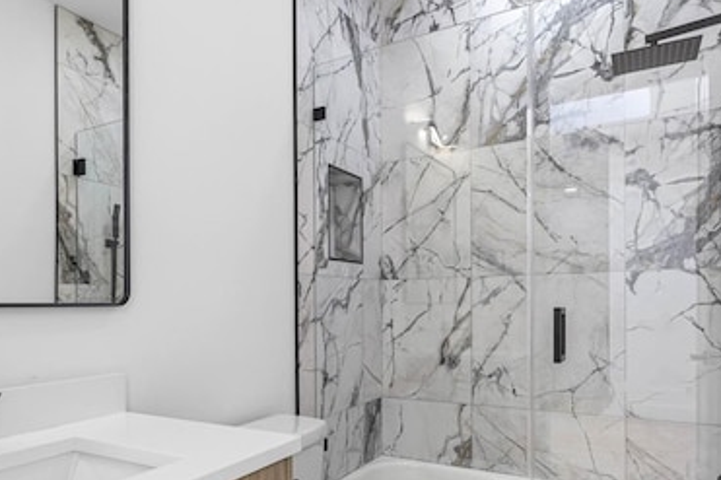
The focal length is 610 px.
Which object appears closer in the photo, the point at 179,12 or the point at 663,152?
the point at 179,12

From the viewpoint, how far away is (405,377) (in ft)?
8.98

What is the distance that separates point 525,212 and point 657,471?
0.99 meters

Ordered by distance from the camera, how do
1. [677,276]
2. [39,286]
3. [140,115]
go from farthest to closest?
[677,276]
[140,115]
[39,286]

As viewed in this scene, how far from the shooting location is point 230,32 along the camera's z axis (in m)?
1.96

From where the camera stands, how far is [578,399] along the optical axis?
2.27m

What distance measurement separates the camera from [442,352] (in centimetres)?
267

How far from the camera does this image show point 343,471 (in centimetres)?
248

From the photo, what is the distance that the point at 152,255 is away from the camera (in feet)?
5.10

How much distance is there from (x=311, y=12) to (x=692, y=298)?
1.71 m

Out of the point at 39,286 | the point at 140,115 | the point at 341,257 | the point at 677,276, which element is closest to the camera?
the point at 39,286

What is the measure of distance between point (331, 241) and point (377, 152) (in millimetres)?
543

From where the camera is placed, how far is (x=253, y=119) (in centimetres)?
208

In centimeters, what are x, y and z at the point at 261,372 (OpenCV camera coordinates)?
(-34, 45, 203)

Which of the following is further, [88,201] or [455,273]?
[455,273]

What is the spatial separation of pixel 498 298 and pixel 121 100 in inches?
63.6

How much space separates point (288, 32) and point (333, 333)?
117cm

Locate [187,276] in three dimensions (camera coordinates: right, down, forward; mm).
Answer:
(-492, 104, 1683)

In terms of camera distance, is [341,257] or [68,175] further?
[341,257]

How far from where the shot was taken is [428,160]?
8.90ft

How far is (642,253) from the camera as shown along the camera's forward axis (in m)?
2.23

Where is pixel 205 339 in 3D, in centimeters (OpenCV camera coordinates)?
(-46, 29, 174)

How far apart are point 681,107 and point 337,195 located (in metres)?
1.21
